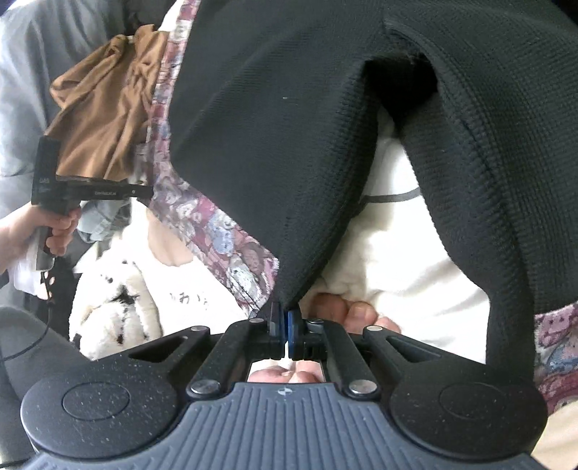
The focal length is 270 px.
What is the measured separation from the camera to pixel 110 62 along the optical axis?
0.352 meters

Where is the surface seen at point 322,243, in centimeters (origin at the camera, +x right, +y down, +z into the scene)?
(1.5, -0.2, 12.6)

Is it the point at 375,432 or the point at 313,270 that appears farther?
the point at 313,270

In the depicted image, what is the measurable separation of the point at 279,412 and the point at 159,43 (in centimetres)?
47.3

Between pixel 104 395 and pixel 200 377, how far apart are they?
0.083 feet

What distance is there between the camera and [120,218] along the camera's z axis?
491 mm

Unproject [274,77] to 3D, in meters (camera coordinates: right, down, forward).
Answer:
(-0.010, -0.111, 0.152)

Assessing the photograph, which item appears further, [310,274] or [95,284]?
[95,284]

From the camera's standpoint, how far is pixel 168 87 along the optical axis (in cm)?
29.5

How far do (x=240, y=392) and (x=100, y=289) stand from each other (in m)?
0.532

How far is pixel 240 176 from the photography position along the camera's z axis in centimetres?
19.0

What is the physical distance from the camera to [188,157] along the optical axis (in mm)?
242

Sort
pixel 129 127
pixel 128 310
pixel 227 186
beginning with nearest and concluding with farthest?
pixel 227 186, pixel 129 127, pixel 128 310

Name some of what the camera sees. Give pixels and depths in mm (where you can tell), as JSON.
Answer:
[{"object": "black knit garment", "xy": [289, 144], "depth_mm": 154}, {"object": "print cloth", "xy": [216, 224]}]

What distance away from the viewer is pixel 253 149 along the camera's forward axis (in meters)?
0.175

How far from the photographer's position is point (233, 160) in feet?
0.632

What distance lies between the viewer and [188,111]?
0.787 ft

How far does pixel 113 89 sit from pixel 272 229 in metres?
0.479
